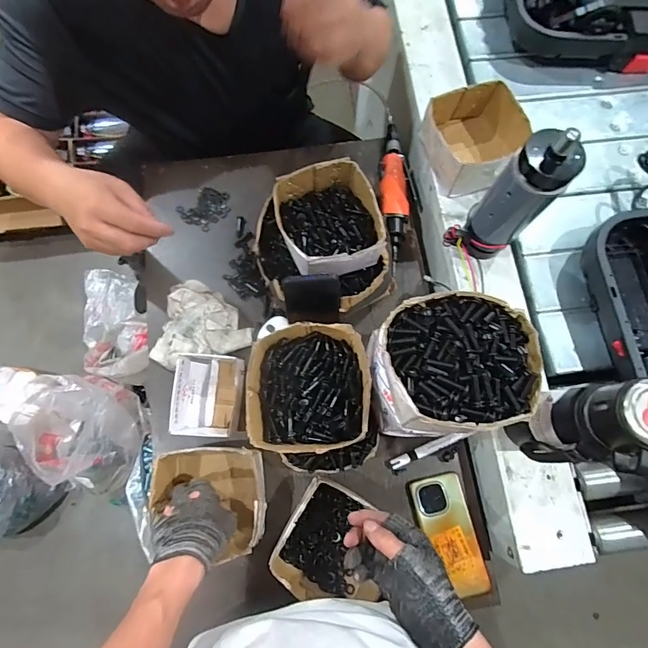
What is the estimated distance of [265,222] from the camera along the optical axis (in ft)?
2.144

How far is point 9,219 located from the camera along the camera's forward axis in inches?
53.01

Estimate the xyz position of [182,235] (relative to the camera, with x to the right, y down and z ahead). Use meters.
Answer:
(-0.256, -0.160, 0.732)

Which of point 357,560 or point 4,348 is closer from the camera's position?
point 357,560

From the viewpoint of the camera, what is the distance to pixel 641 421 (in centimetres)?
35.5

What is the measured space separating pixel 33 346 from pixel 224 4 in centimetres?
129.0

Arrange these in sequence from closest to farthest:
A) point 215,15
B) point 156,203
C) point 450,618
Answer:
point 450,618, point 215,15, point 156,203

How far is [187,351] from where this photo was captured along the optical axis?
634mm

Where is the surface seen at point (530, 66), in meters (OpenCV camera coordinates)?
(0.382, -0.477, 0.750)

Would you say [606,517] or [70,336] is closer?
[606,517]

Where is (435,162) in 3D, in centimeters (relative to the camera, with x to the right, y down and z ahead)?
(18.2, -26.3, 66.0)

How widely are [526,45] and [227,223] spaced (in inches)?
25.12

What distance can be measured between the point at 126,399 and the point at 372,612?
0.919 metres

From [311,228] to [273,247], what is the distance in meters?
0.084

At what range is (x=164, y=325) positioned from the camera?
666mm

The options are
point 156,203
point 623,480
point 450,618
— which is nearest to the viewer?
point 450,618

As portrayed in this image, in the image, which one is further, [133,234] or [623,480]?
[623,480]

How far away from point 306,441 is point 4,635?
4.281 feet

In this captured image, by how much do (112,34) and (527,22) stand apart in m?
0.692

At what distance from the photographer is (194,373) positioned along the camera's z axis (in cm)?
64.4

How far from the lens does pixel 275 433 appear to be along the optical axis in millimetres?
534

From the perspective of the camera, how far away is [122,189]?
0.516m

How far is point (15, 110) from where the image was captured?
60.1cm
